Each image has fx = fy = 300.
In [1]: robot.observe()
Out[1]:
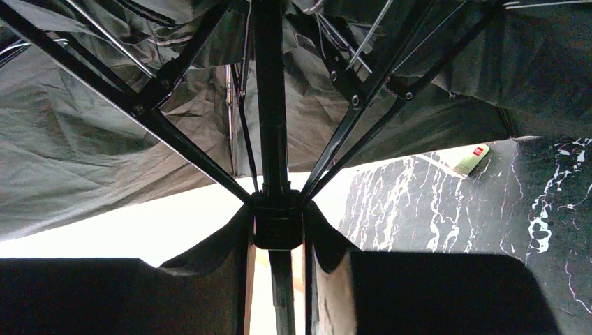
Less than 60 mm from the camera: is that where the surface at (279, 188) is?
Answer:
No.
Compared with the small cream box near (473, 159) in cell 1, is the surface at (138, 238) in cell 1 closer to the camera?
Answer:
No.
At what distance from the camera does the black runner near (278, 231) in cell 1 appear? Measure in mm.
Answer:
Somewhere near 126 mm.
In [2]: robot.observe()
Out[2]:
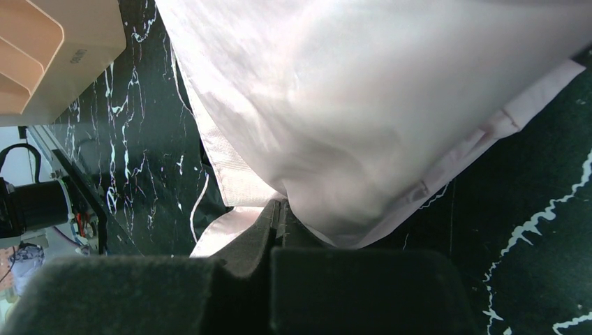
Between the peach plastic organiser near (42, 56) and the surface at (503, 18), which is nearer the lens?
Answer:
Pretty sure it's the surface at (503, 18).
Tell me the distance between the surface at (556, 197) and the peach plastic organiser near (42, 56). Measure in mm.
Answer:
367 mm or so.
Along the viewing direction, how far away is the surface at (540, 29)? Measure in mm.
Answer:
76 mm from the camera.
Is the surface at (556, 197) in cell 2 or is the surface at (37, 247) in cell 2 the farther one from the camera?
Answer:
It would be the surface at (37, 247) in cell 2.
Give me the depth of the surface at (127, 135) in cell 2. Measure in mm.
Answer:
The depth is 274 mm.
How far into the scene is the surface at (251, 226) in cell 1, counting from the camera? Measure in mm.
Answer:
I'd say 118 mm.
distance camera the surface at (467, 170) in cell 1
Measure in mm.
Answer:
Close to 485 mm.
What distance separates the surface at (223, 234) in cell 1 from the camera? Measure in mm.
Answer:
It's 98 mm away.
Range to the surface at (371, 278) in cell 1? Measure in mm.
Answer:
It's about 36 mm away.
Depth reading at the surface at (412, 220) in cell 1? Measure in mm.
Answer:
Roughly 574 mm from the viewpoint.
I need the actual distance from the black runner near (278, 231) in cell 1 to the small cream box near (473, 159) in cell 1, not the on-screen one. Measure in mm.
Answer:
roughly 455 mm
